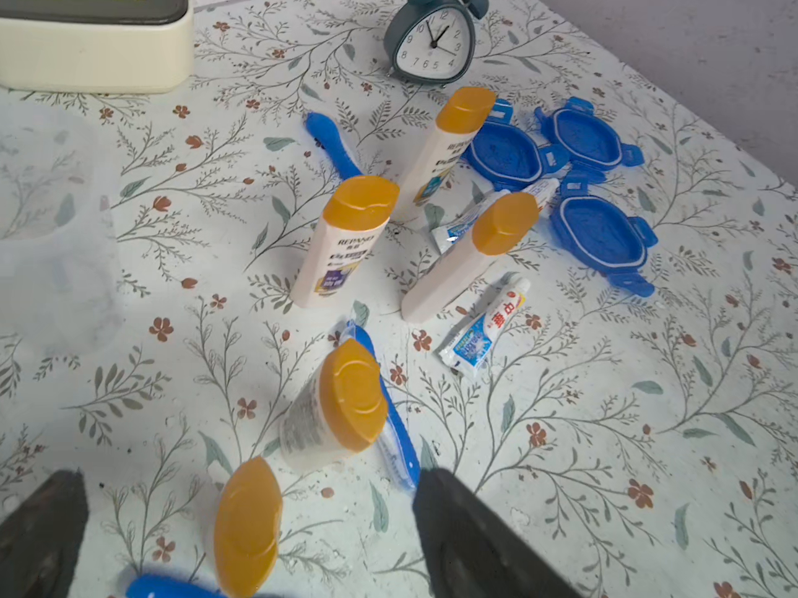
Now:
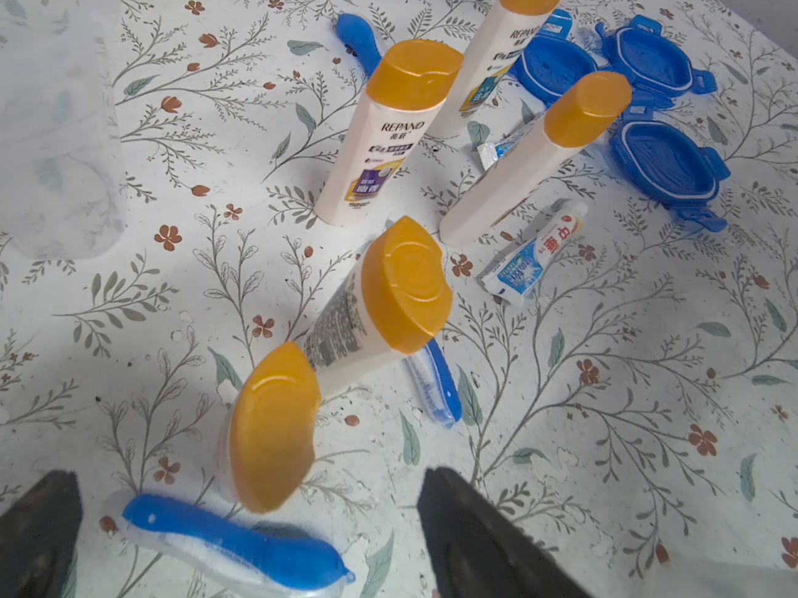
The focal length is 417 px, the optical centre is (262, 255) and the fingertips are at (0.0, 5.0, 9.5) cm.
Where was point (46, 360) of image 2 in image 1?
[55, 451]
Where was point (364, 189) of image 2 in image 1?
[330, 283]
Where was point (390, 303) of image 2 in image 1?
[339, 415]
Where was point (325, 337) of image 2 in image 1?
[297, 426]
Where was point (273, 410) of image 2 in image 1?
[245, 515]
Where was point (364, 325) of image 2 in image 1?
[323, 426]
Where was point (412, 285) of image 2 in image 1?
[356, 399]
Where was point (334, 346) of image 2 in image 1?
[304, 437]
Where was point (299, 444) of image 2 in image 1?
[266, 542]
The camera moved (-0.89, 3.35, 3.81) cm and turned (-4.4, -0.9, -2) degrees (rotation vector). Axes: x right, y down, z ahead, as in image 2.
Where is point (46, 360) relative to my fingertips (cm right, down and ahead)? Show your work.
Same point in image 1: (55, 451)
Lens distortion: small, but non-square pixels can throw off triangulation
Depth ≈ 21.7 cm
Right of the camera ≈ -11.2 cm
Down from the camera ≈ 5.1 cm
From the fingertips = (right, down, depth) - fingertips = (-11.2, 5.1, 21.7) - (0.0, 5.0, 9.5) = (-11.2, 0.1, 12.2) cm
Between the fingers? no
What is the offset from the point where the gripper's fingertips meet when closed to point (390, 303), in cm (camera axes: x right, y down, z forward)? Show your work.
Same point in image 1: (339, 415)
Lens distortion: small, but non-square pixels can throw off triangulation
Depth ≈ 13.2 cm
Right of the camera = (x - centre x) × depth / focal length = (390 - 262) × 13.2 / 417 = 4.1 cm
Down from the camera = (y - centre y) × depth / focal length = (303 - 255) × 13.2 / 417 = 1.5 cm
From the fingertips = (right, down, depth) - fingertips = (4.1, 1.5, 13.2) - (0.0, 5.0, 9.5) = (4.1, -3.5, 3.7) cm
Between the fingers? no
